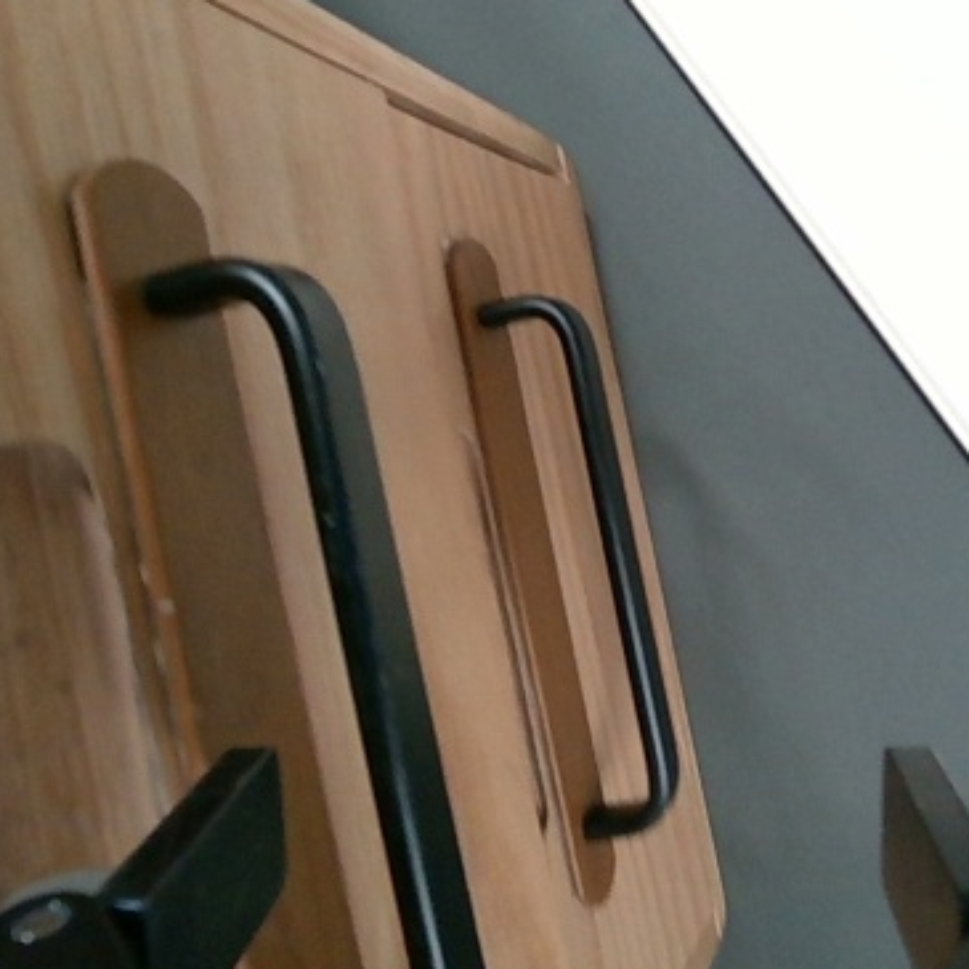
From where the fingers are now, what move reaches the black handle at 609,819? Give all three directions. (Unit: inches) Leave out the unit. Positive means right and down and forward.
[0.0, 3.6, 5.9]

